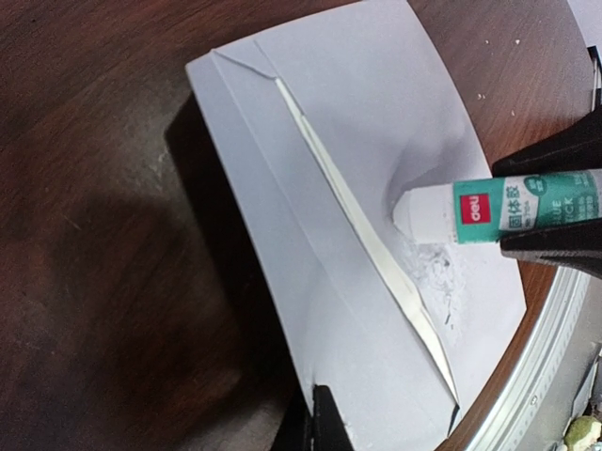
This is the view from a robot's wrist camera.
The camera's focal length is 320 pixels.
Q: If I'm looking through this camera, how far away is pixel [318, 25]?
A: 0.099 m
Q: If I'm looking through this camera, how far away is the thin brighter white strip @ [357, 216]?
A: 0.109 m
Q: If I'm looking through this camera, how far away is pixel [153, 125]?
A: 0.078 m
